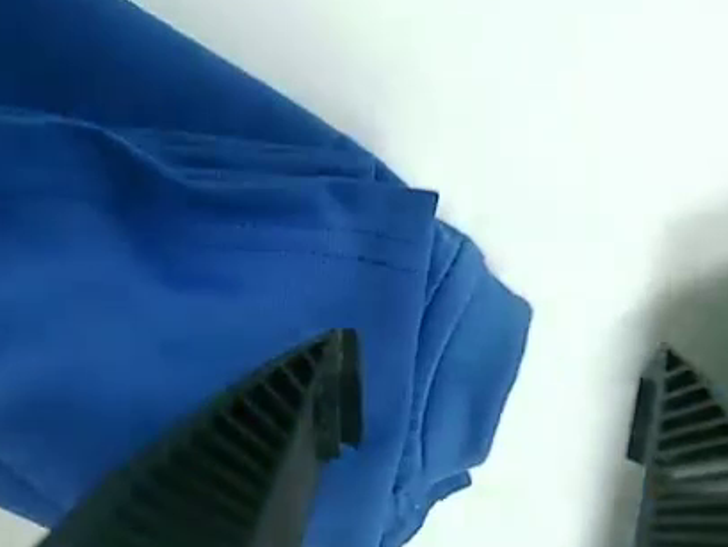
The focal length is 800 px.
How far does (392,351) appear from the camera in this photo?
171 millimetres

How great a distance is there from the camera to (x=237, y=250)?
169 millimetres

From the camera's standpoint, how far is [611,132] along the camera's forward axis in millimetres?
206

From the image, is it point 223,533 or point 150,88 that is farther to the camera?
point 150,88

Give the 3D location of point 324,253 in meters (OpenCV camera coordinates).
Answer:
(-0.008, -0.004, 0.171)

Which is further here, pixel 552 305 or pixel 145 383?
pixel 552 305

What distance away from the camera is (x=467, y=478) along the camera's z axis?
199 millimetres

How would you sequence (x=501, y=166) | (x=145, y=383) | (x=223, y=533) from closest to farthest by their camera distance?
(x=223, y=533), (x=145, y=383), (x=501, y=166)

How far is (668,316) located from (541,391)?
0.131ft

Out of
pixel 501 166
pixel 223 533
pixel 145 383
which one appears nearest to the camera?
pixel 223 533

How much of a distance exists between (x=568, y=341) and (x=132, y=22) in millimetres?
131

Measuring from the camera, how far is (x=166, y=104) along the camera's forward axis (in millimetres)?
183

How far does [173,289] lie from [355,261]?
0.038m

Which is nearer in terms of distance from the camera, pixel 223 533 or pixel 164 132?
pixel 223 533

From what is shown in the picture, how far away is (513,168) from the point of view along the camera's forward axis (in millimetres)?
202

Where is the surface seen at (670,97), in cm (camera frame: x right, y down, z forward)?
(8.1, -4.7, 20.8)

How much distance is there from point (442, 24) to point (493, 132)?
3.0 centimetres

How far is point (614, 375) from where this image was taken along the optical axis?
207 millimetres

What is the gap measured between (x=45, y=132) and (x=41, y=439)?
0.202ft

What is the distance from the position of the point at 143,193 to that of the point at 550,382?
11.0 cm

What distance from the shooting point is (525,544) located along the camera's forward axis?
204 mm

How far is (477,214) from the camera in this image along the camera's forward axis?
20.1cm

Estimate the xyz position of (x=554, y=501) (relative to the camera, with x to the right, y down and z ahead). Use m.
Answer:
(0.049, 0.058, 0.205)
